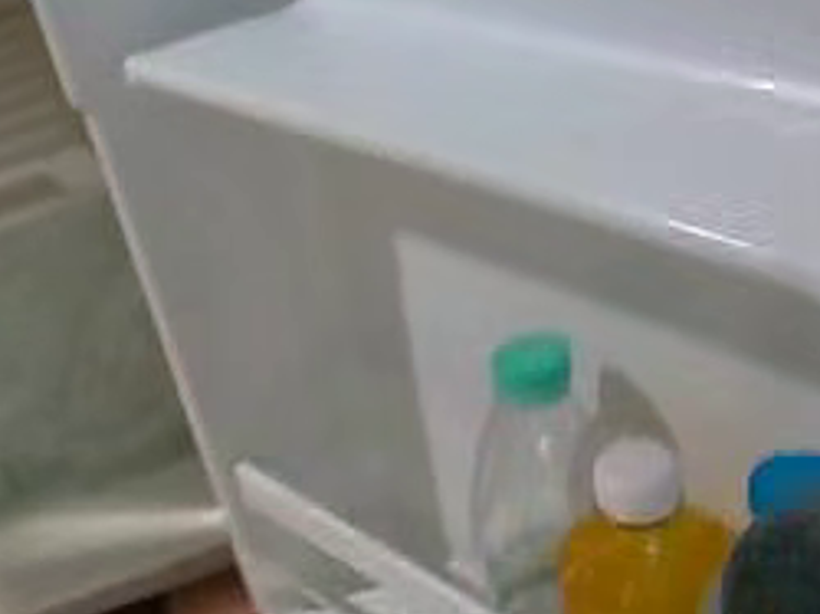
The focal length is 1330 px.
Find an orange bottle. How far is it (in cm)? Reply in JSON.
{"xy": [637, 566], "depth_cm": 47.9}
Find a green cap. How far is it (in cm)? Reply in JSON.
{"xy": [529, 369], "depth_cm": 48.9}
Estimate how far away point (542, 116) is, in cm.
40.5
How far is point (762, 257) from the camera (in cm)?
33.7
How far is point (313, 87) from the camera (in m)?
0.467
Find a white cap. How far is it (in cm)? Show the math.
Location: (631, 474)
Endpoints: (595, 481), (680, 481)
Span in the image = 680 - 595 = 85 px
Actual span ≈ 3.0 cm
Distance = focal length * actual span / span in the image = 1330 * 3.0 / 85 = 46.9 cm
